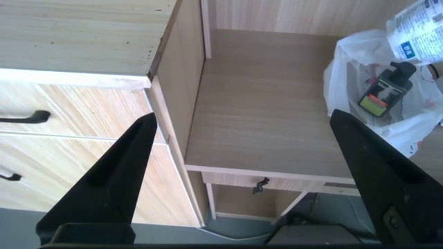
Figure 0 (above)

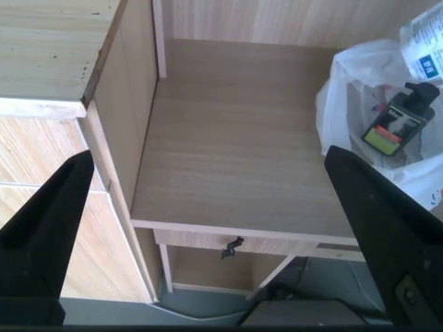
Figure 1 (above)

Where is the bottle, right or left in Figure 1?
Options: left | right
right
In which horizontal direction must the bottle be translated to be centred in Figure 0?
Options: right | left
left
